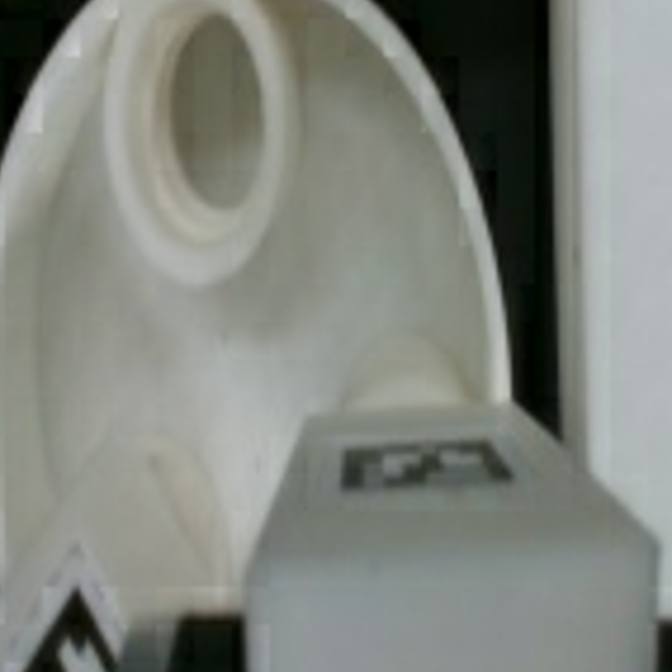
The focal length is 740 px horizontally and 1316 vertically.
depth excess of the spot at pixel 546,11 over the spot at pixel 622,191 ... 2.5 cm
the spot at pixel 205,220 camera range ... 14.9 cm
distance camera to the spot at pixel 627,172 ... 12.7 cm
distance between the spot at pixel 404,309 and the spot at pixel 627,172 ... 4.6 cm
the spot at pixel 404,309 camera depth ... 15.0 cm
